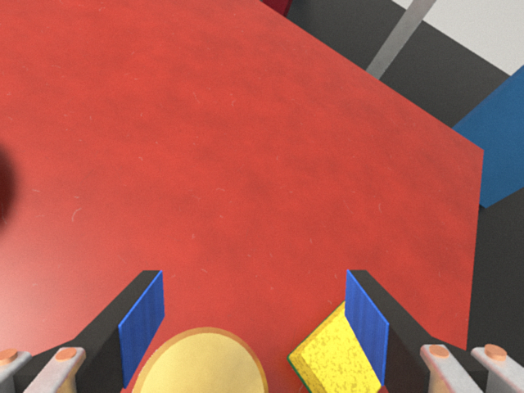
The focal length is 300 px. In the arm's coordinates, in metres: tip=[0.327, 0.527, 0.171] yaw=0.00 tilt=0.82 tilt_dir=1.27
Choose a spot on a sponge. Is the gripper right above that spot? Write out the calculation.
Sponge: pixel (333, 359)
Where the gripper would land if lowered vertically: (200, 346)
Offset right in the picture ≈ 0.113 m
Offset up in the picture ≈ -0.012 m
Picture right, in the arm's axes = (cos(yaw), sin(yaw)) = (cos(0.00), sin(0.00)) = (1.000, 0.000)
Picture up, in the arm's axes = (-sin(yaw), cos(yaw)) = (0.000, 1.000)
Move = offset right × picture right + offset up × picture up = 0.113 × (1.000, 0.000) + (-0.012) × (0.000, 1.000) = (0.113, -0.012) m
New position = tip + move = (0.327, 0.527) + (0.113, -0.012) = (0.440, 0.515) m
Distance to move = √(0.113² + (-0.012)²) = 0.114 m
Lined up (within 0.02 m)? 0.114 ≥ 0.02, so no
